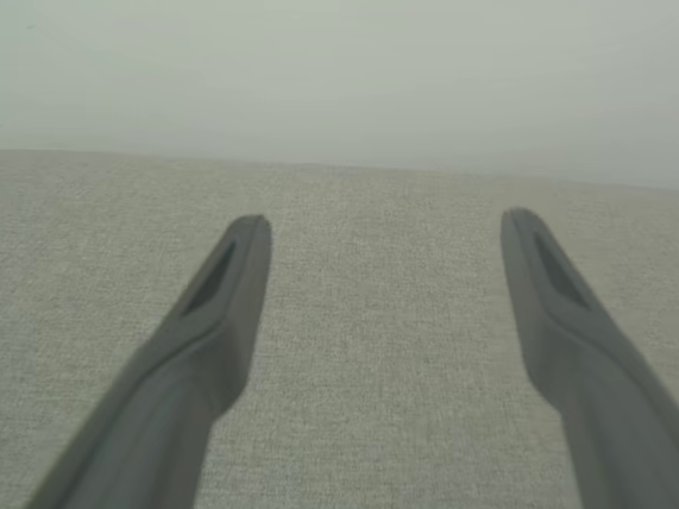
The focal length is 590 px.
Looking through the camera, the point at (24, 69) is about 62.3 cm away.
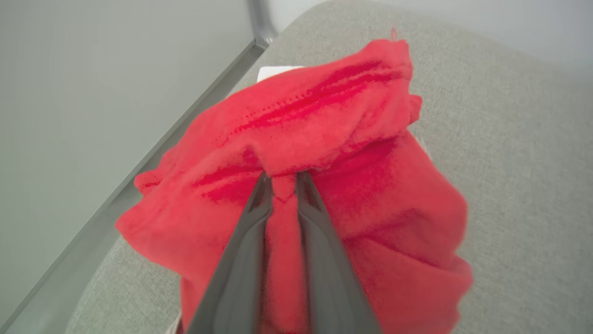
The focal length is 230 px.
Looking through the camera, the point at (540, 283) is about 15.2 cm away.
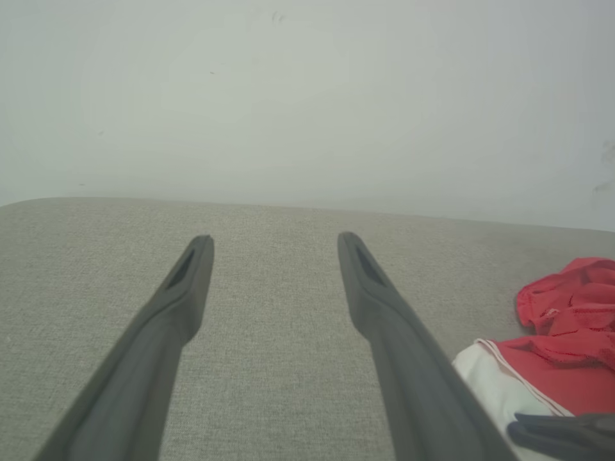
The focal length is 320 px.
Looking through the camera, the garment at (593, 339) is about 24.4 cm away.
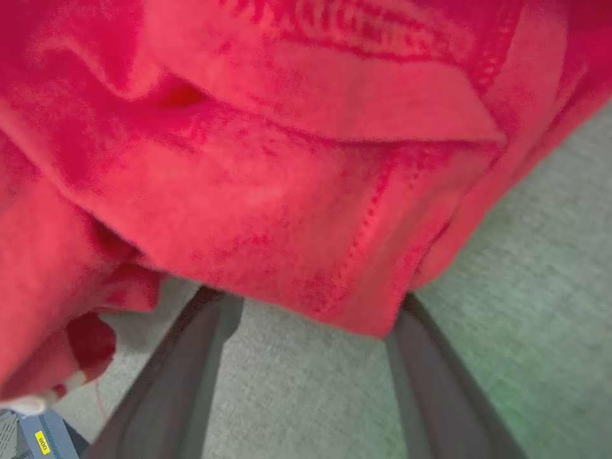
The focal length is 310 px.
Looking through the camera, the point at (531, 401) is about 8.0 cm away.
